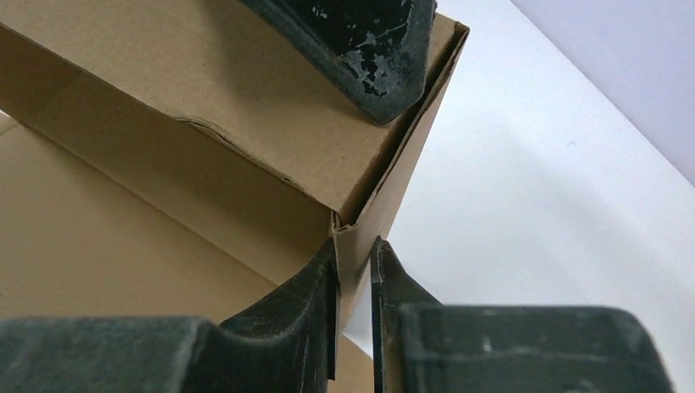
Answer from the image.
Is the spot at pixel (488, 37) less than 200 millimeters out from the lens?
nope

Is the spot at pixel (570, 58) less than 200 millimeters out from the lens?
nope

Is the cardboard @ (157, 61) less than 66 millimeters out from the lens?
nope

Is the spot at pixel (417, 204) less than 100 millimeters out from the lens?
nope

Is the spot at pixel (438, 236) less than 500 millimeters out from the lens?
yep

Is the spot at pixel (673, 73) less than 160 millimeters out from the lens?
nope

